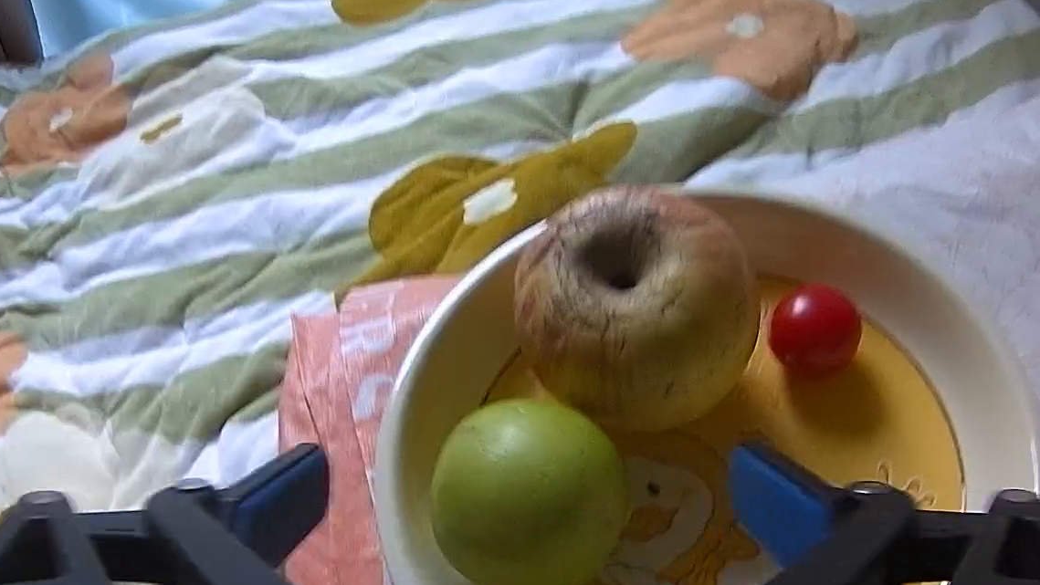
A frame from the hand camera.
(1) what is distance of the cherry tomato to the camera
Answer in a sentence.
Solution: Measured from the camera, the cherry tomato is 20.5 cm away.
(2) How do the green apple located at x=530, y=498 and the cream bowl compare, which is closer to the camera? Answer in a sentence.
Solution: Of the green apple located at x=530, y=498 and the cream bowl, the camera is closer to the green apple.
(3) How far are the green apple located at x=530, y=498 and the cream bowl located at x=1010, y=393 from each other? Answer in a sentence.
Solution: A straight line from the green apple located at x=530, y=498 to the cream bowl would be 15.2 cm long.
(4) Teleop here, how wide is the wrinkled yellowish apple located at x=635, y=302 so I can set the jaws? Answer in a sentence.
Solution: The physical width of the wrinkled yellowish apple located at x=635, y=302 comes out to 7.0 cm.
